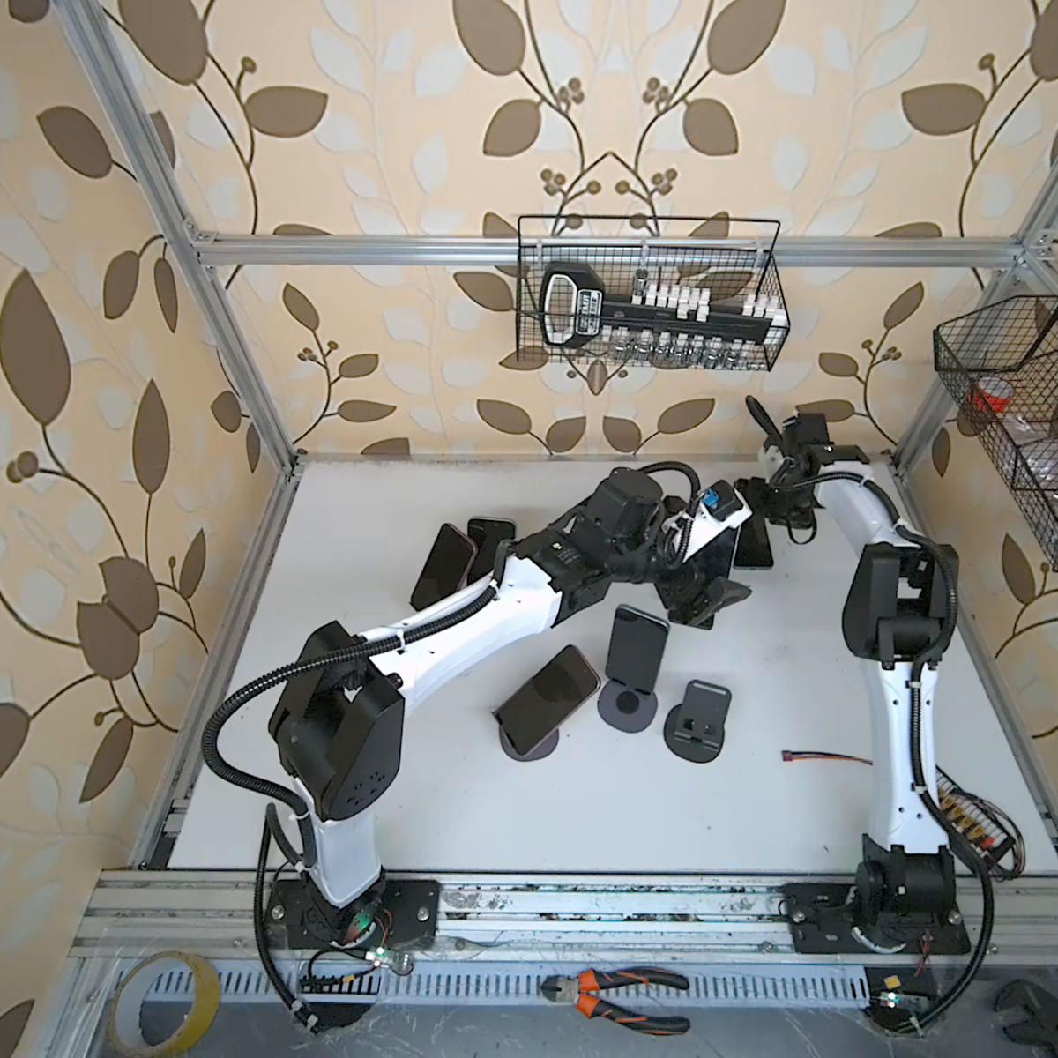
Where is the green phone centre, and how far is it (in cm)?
(642, 638), 79.4 cm
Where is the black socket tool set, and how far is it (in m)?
(577, 310), 0.862 m
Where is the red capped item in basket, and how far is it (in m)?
(991, 393), 0.888 m
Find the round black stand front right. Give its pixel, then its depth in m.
(683, 729), 0.845 m
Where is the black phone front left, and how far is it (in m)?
(535, 709), 0.854 m
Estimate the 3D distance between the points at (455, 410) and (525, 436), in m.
0.14
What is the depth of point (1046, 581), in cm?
91.9
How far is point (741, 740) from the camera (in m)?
0.89
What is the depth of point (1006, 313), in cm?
93.9
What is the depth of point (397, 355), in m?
1.10
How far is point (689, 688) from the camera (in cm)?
83.6
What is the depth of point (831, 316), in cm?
102.9
